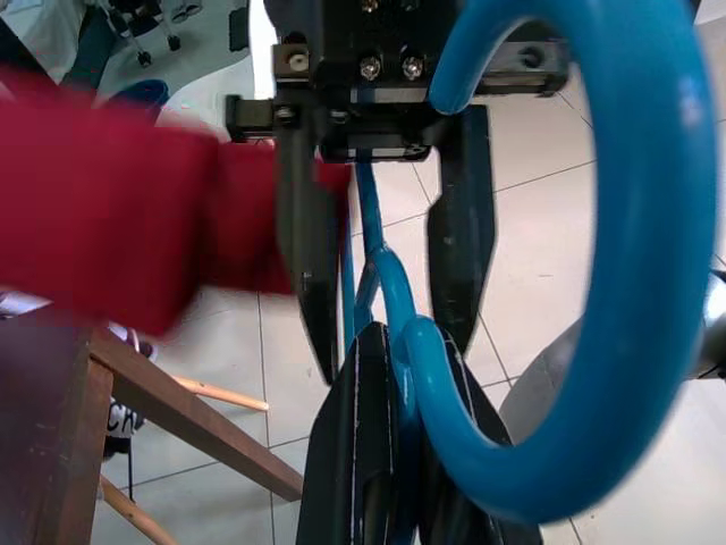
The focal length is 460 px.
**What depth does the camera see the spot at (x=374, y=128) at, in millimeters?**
147 millimeters

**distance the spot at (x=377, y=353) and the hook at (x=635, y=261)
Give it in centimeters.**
5.0 centimeters

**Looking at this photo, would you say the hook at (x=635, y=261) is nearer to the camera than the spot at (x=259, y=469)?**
yes

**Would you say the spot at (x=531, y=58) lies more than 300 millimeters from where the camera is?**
no

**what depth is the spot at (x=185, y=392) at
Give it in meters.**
0.596 meters

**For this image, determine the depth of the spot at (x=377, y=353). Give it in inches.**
3.3 inches

